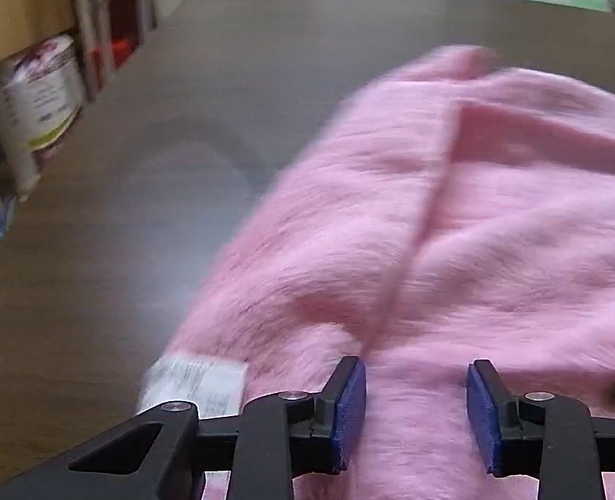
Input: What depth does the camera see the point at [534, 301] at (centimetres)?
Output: 17.1 centimetres.
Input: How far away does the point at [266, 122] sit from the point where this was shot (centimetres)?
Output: 33.6 centimetres.
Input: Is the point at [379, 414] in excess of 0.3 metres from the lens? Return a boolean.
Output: False
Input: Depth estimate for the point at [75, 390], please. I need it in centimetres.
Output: 18.3 centimetres.
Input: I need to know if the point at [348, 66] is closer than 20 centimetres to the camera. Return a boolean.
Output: False
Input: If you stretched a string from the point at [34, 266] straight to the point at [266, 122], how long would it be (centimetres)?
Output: 17.1 centimetres.
